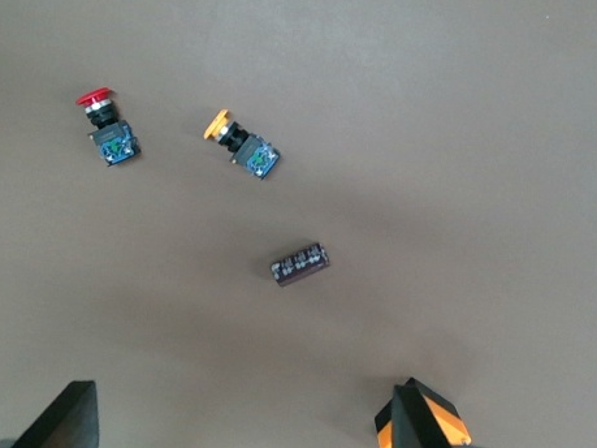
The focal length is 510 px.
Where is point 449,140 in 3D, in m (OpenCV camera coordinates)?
(0.164, -0.092, 0.551)

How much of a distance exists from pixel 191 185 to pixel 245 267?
0.114 m

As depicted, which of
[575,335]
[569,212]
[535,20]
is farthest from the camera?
[575,335]

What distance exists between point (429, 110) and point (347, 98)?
8.9 centimetres

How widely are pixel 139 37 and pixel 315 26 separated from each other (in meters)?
0.187

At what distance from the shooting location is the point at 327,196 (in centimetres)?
56.8

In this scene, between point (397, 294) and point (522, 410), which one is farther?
point (522, 410)

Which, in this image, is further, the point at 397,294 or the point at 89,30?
the point at 397,294

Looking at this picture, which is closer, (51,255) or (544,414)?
(51,255)

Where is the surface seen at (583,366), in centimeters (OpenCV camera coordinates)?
(34.5, 17.3, 62.0)

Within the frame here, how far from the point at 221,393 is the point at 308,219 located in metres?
0.252

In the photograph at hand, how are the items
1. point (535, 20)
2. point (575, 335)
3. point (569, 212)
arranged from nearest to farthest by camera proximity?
point (535, 20)
point (569, 212)
point (575, 335)

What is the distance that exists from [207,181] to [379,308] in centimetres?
25.0

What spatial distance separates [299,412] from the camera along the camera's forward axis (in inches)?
25.25

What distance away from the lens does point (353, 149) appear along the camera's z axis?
21.81 inches

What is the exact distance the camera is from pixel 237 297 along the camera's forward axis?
60.1 centimetres

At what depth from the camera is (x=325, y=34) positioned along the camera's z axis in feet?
1.715

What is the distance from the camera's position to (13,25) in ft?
1.712

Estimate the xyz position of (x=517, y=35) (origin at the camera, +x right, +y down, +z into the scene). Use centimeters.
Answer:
(22.7, -19.5, 52.2)

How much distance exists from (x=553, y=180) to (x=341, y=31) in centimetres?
28.4

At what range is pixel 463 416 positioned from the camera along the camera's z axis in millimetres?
640

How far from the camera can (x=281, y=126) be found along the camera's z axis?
0.548 metres

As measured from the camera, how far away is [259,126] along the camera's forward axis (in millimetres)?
549
